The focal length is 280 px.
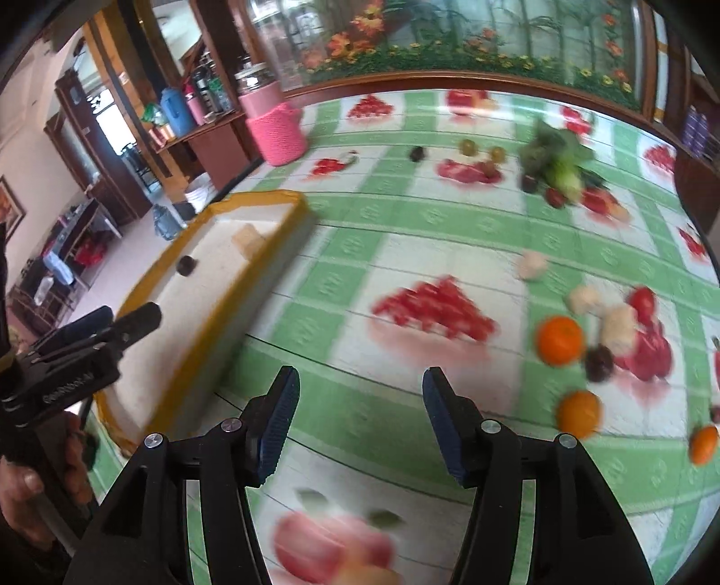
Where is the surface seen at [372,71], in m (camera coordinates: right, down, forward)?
(0.062, -0.973, 0.878)

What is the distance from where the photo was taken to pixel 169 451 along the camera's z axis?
0.060m

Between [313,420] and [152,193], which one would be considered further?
[152,193]

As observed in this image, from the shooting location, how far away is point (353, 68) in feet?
2.911

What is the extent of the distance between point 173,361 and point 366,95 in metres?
0.527

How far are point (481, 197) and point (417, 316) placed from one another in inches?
6.53

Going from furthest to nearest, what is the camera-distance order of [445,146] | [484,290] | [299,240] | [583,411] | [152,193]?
[152,193]
[445,146]
[299,240]
[484,290]
[583,411]

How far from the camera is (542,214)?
9.18 inches

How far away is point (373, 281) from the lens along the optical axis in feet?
0.751

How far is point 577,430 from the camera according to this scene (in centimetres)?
11.2

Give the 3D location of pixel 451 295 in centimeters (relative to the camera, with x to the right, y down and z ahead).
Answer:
(7.1, -0.3, 20.4)

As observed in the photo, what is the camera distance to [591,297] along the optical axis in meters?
0.146

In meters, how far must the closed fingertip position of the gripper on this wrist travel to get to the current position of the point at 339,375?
0.063

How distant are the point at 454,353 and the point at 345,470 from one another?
0.105m

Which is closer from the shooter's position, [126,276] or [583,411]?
[583,411]

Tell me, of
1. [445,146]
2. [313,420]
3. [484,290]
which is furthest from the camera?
[445,146]

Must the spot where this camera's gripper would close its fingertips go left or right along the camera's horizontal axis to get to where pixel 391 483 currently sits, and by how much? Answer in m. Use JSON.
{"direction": "right", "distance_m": 0.019}

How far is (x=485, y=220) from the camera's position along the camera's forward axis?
0.796ft

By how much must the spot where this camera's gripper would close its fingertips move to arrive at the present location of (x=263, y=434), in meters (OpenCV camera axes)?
(-0.029, 0.004, -0.057)

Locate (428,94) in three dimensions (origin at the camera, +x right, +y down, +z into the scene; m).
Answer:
(0.122, -0.356, 0.371)

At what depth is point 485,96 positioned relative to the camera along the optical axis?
0.329 m

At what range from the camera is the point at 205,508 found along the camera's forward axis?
4.3 centimetres

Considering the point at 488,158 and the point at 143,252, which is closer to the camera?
the point at 488,158

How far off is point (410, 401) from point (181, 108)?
6.044ft

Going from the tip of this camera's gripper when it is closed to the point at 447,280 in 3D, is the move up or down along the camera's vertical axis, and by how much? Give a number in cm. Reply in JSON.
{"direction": "up", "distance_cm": 5.2}

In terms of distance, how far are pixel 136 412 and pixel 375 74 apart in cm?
127.7

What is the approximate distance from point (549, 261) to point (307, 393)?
22.9cm
